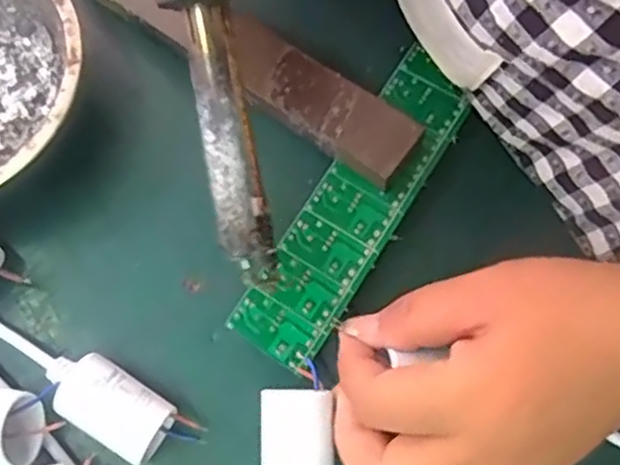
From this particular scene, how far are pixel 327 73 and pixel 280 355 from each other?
125 mm

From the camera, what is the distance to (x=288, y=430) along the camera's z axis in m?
0.267

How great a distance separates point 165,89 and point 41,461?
0.567 ft

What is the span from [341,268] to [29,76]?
175 millimetres

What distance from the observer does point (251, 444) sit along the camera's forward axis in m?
0.287

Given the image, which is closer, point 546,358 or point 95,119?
point 546,358

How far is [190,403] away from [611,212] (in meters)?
0.186

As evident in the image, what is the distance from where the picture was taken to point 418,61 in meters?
0.315

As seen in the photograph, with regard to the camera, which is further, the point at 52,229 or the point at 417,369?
the point at 52,229

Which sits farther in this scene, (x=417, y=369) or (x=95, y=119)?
(x=95, y=119)

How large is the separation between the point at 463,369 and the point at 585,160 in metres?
0.094

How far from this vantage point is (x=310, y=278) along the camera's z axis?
0.289 meters

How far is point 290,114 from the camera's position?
296 mm

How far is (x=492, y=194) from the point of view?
31.2 centimetres

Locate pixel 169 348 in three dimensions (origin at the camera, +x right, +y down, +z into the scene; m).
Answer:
(-0.062, 0.051, 0.296)

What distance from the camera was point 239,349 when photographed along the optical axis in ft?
0.972

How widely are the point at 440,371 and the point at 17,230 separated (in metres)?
0.196

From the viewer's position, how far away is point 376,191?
299 mm

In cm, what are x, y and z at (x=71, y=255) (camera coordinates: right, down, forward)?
(-10.9, 1.0, 30.3)

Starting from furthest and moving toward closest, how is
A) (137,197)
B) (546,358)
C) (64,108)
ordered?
(137,197) → (64,108) → (546,358)

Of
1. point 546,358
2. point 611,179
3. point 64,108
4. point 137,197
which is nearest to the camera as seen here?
point 546,358

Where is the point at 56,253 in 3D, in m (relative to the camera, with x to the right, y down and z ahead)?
(-0.116, 0.010, 0.303)

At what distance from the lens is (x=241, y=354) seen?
0.296 metres
